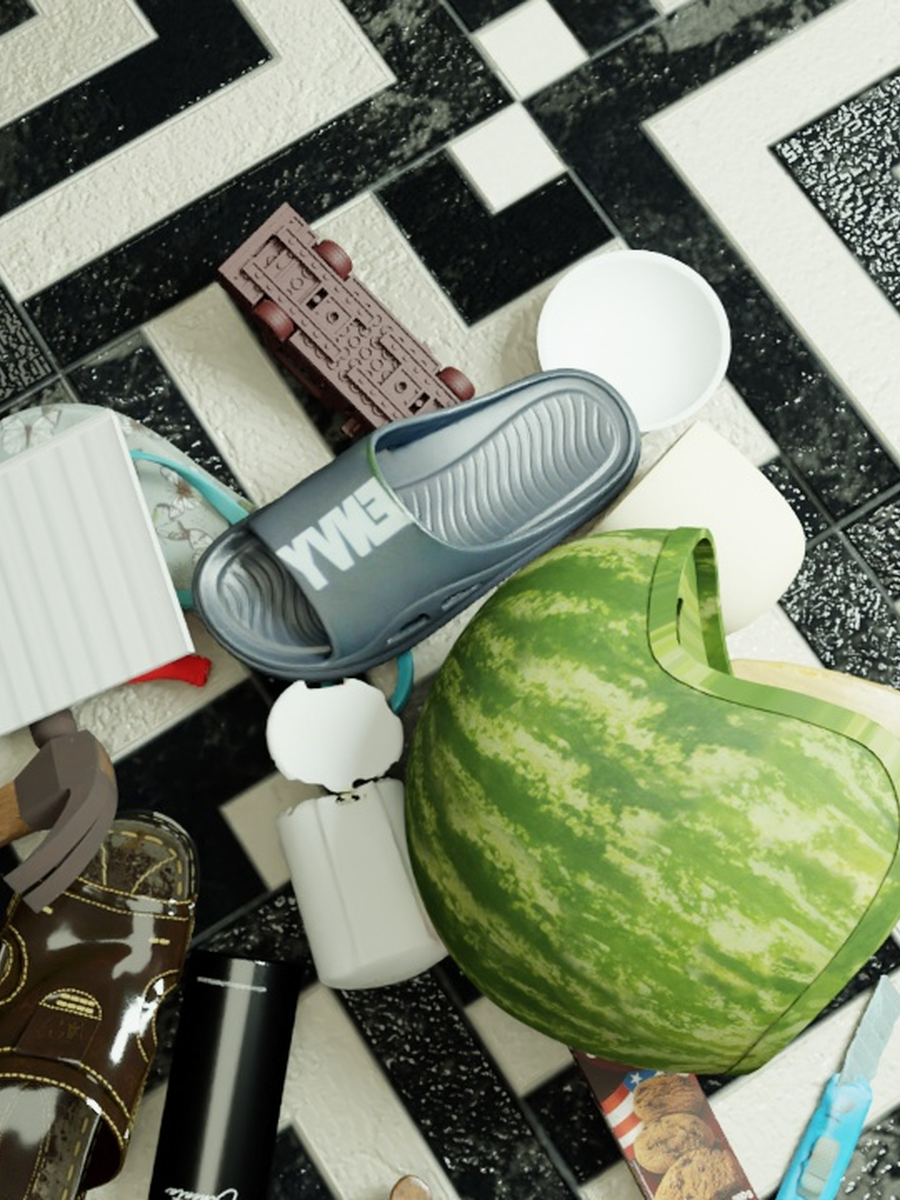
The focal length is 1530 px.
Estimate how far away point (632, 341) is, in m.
0.88
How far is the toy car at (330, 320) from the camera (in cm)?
89.2
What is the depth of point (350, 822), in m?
0.78
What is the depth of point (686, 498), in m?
0.80
